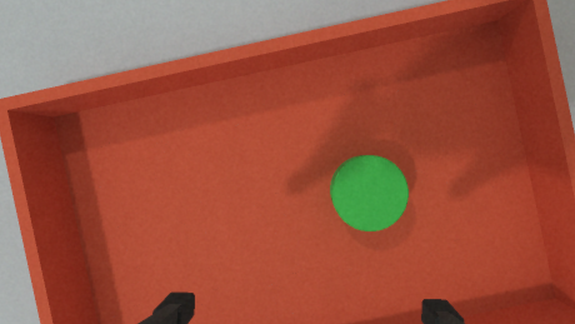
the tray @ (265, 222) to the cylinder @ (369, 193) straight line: 7.0 cm
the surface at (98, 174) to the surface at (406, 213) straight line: 20.1 cm
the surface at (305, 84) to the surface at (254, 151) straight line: 5.4 cm
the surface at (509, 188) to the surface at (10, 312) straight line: 33.5 cm
